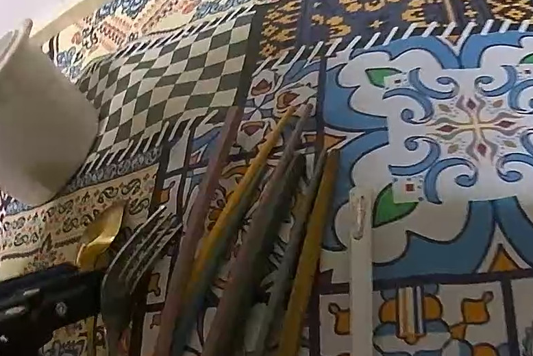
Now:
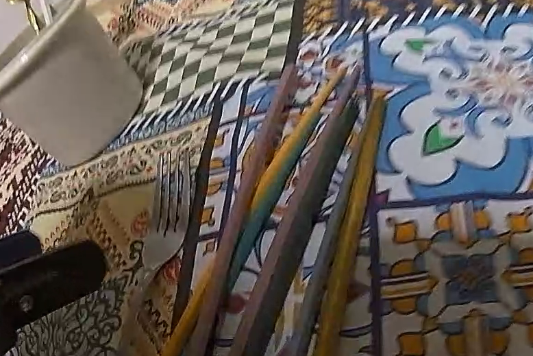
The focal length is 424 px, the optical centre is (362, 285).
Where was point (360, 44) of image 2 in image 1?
[315, 75]
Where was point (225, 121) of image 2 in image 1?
[171, 170]
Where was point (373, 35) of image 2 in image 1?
[331, 61]
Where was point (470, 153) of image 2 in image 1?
[425, 223]
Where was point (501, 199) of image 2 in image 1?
[457, 282]
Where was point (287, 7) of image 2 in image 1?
[245, 25]
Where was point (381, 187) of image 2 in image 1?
[324, 265]
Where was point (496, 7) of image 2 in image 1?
[473, 25]
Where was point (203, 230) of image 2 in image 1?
[149, 300]
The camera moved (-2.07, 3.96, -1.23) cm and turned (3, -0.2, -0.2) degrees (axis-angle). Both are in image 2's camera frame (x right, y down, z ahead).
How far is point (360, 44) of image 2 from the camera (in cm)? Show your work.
Same point in image 1: (315, 75)
Lens distortion: too large to triangulate
Estimated depth ≈ 20.9 cm
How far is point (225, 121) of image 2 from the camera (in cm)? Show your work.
Same point in image 1: (171, 170)
Lens distortion: too large to triangulate
Estimated depth ≈ 20.4 cm
